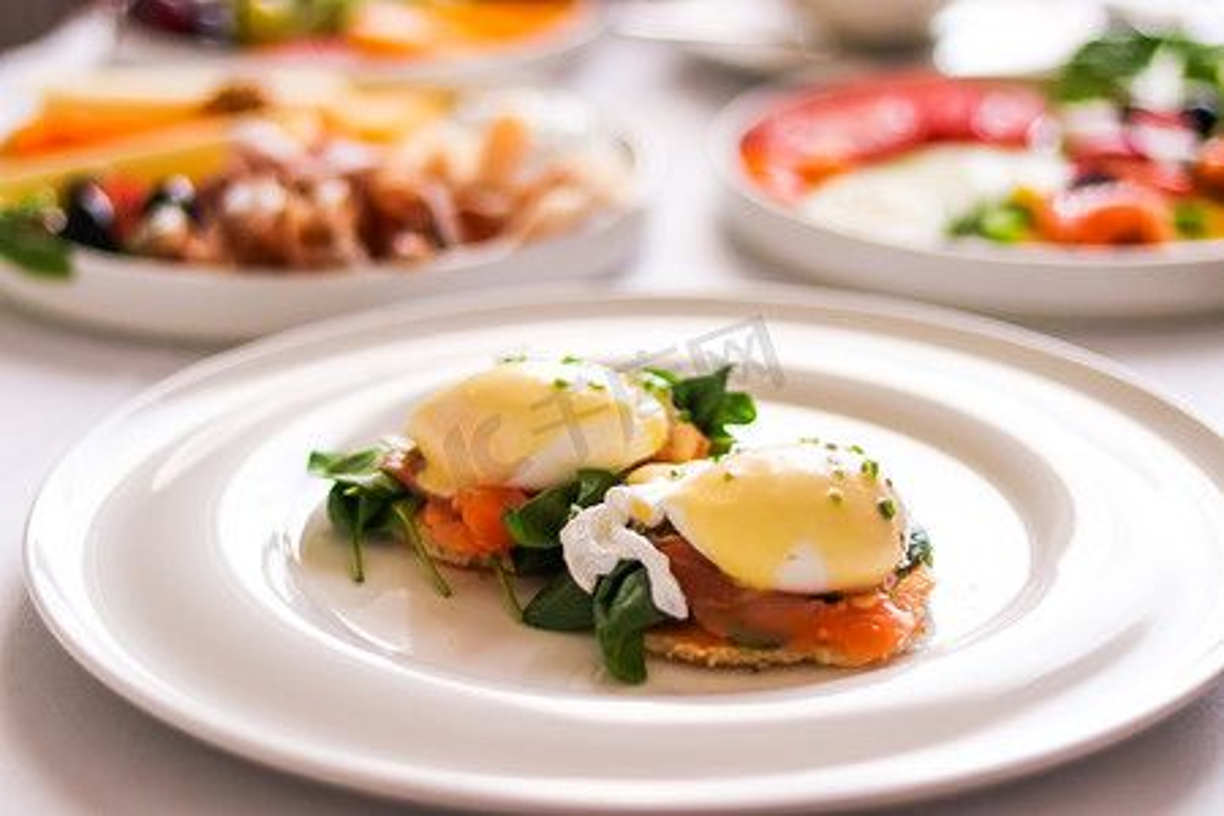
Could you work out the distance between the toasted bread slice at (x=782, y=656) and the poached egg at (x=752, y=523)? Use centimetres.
About 3.2 cm
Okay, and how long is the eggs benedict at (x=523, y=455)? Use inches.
About 4.4 in
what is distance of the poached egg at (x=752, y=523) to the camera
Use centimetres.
About 57.3 cm
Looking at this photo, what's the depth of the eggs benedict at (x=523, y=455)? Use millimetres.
About 619 mm
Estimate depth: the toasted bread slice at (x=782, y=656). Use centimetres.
About 57.3 cm
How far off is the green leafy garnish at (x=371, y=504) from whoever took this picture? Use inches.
About 25.0 in
